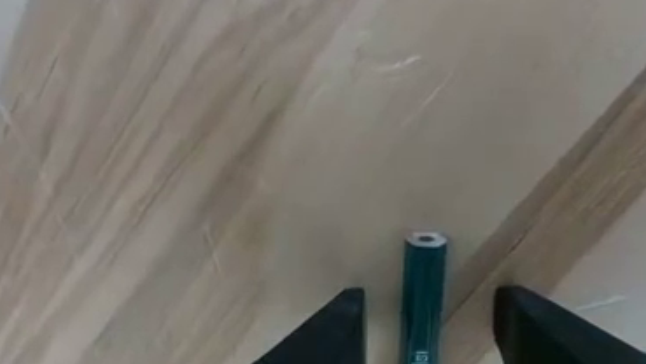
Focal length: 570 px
### To aim at the thin dark green pencil at pixel (426, 251), where should the TCP go, across and up or down?
0.2cm left, 1.5cm up

